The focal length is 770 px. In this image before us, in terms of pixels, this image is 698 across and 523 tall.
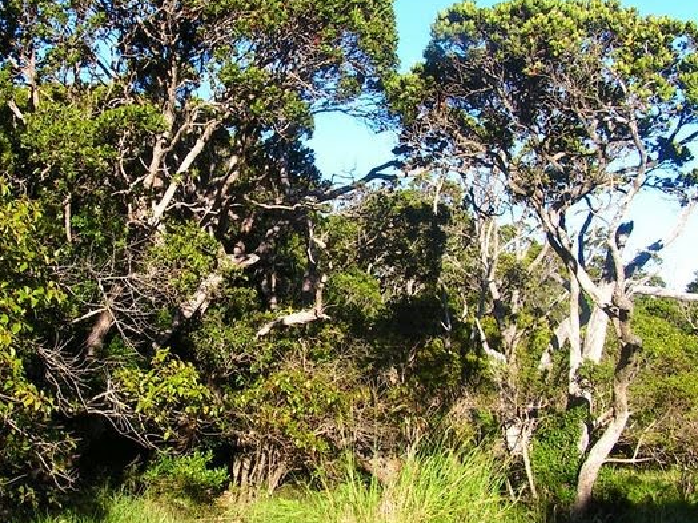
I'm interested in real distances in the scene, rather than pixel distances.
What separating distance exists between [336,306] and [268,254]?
144cm

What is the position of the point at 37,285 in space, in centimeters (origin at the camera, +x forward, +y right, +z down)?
(557, -230, 18)

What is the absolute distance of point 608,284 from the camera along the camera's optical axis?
34.8 ft

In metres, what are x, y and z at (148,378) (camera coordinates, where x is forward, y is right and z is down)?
(7.61, -2.00, 1.17)

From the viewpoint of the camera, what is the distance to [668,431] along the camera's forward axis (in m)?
10.8

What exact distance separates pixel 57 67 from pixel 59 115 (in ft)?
5.66

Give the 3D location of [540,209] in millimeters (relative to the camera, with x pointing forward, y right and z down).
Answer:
(10610, 2568, -708)

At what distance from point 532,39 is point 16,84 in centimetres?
705

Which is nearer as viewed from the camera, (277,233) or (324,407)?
(324,407)

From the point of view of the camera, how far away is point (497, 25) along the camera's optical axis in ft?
34.7

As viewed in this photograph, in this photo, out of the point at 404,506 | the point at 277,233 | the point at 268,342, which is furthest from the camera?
the point at 277,233

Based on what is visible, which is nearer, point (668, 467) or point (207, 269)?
point (207, 269)

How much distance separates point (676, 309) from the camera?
2360 cm

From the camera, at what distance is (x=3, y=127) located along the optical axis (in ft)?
25.5

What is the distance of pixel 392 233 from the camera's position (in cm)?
1496

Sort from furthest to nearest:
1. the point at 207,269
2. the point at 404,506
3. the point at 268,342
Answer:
the point at 268,342 > the point at 207,269 > the point at 404,506

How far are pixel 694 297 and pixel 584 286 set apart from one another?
1328 millimetres

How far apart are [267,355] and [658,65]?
608 cm

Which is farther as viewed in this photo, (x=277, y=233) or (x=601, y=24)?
(x=277, y=233)

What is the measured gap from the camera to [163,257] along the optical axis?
8532 millimetres

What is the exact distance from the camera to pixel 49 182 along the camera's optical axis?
841cm

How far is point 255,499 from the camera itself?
9767 millimetres

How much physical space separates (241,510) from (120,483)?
1773 millimetres
